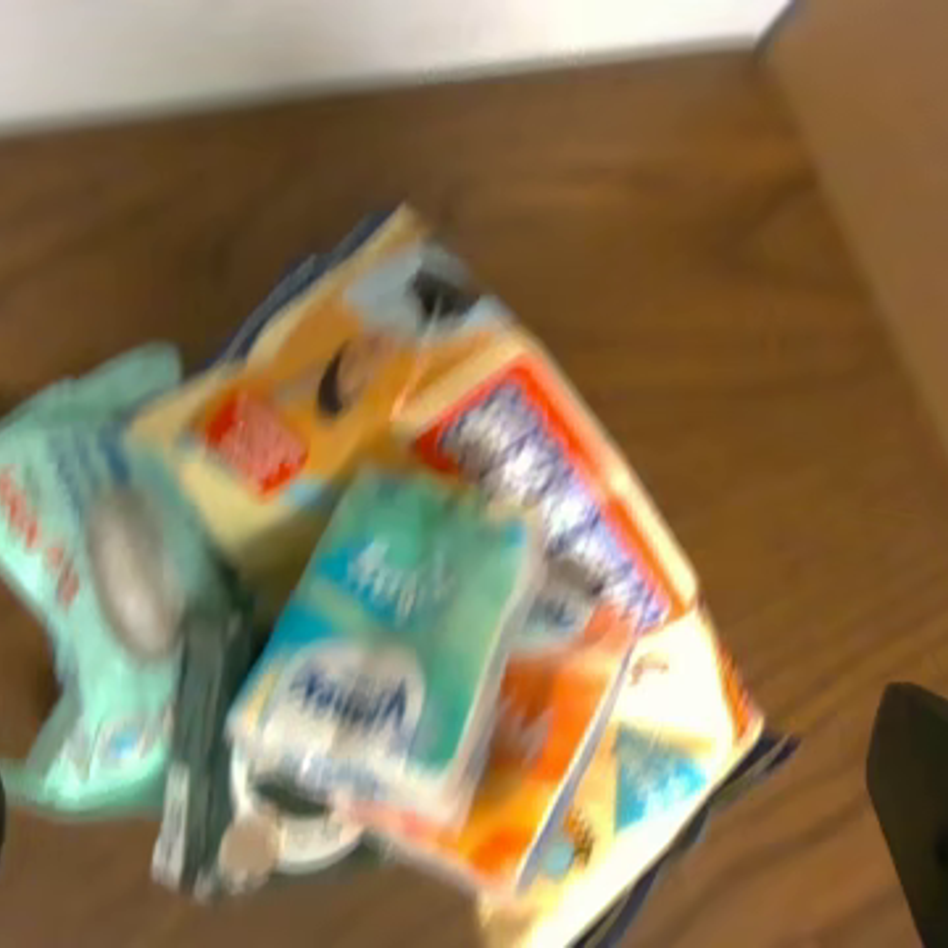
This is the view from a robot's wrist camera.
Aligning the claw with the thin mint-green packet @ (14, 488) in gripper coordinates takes 4.0 inches left and 0.9 inches down.
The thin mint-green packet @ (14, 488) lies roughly 6.3 inches from the fingertips.
